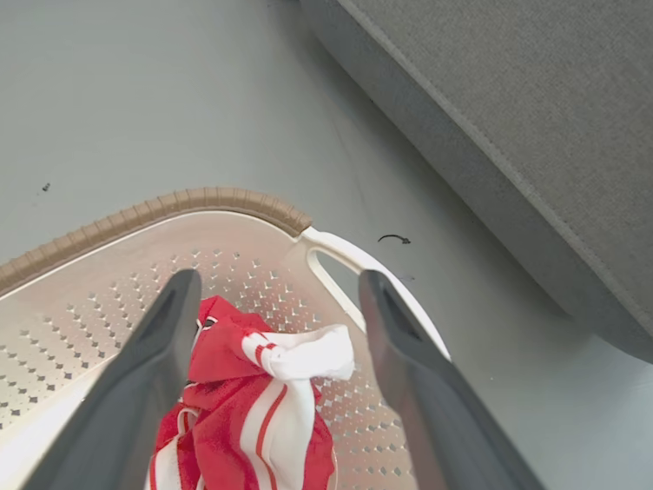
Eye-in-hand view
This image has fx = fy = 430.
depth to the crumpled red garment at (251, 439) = 0.216 m
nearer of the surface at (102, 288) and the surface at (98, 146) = the surface at (102, 288)
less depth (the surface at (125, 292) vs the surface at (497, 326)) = the surface at (125, 292)
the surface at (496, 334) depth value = 0.411 m
